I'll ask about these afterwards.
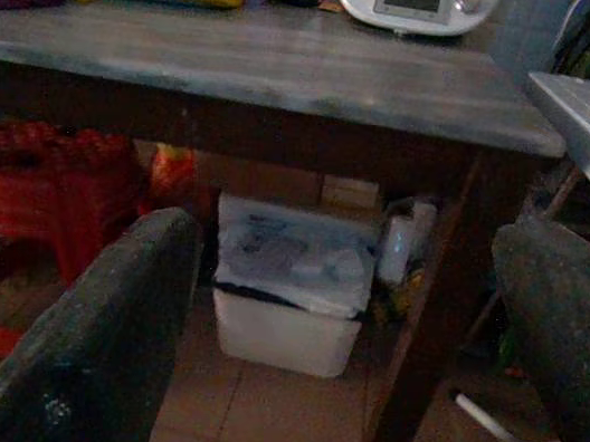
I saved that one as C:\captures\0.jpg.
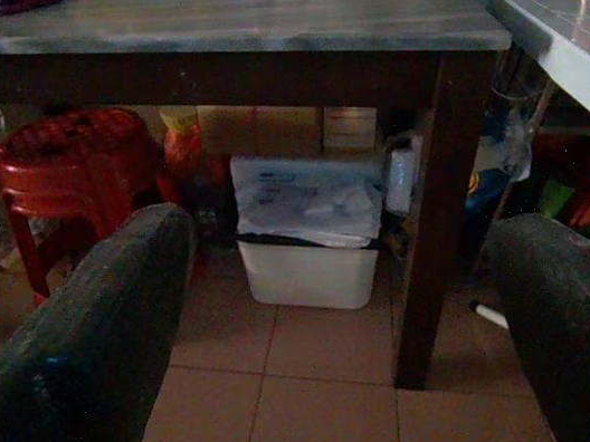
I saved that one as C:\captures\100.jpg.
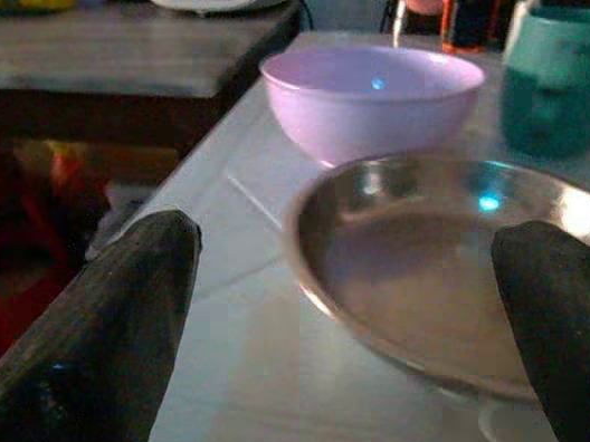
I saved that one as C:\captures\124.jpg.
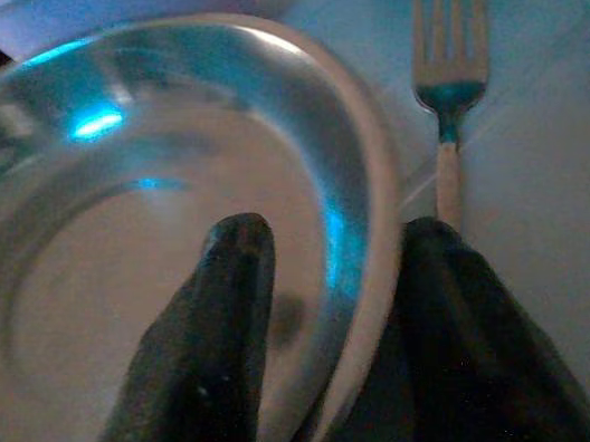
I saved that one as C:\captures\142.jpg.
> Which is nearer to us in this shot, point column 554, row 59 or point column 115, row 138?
point column 554, row 59
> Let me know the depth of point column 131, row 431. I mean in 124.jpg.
6.9 cm
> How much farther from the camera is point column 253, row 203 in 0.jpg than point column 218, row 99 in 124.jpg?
52.4 cm
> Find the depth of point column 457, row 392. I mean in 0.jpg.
97.8 cm
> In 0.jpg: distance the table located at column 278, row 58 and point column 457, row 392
80.4 cm
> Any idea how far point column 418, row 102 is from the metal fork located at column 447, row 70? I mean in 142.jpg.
1.5 cm
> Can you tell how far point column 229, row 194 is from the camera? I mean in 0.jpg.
107.2 cm
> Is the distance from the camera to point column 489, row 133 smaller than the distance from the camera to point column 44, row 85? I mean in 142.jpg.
yes
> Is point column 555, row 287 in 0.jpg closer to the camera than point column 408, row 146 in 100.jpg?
yes
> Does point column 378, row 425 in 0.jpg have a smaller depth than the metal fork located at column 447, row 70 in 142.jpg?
no
